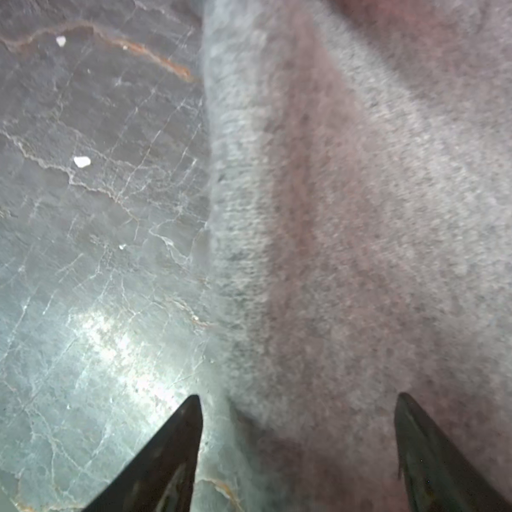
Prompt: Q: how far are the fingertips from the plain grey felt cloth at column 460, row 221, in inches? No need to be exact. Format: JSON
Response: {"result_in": 4}

